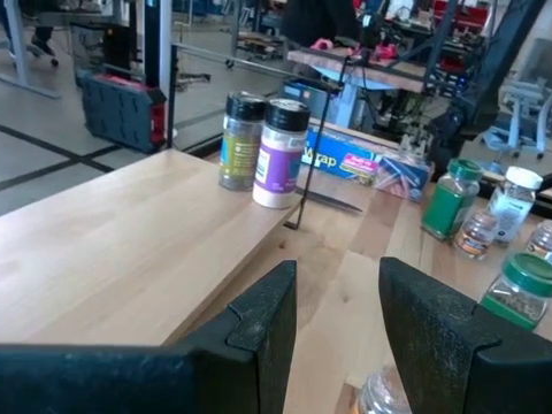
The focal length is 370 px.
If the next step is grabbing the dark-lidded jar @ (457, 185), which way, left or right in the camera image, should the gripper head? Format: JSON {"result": "right"}
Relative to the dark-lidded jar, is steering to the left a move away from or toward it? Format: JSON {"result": "away from"}
